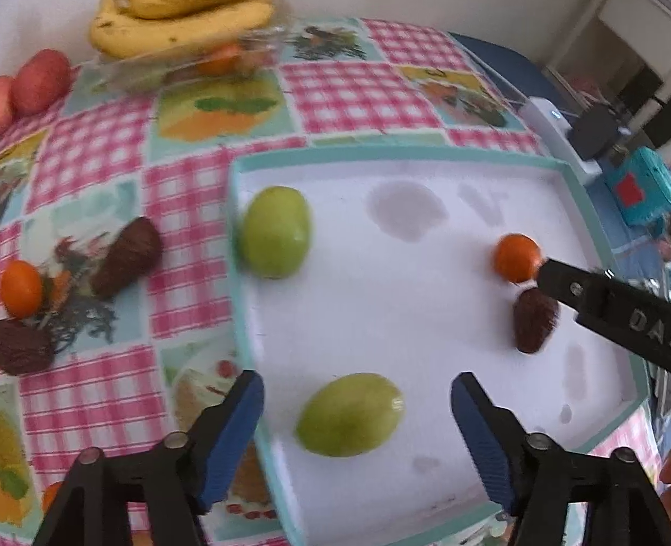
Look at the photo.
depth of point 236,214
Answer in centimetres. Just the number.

17.2

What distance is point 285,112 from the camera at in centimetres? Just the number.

23.5

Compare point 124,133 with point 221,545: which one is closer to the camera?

point 221,545

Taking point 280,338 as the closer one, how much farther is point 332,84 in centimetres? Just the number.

9.0

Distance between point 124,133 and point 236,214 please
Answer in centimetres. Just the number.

15.2

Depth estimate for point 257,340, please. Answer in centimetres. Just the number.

16.9

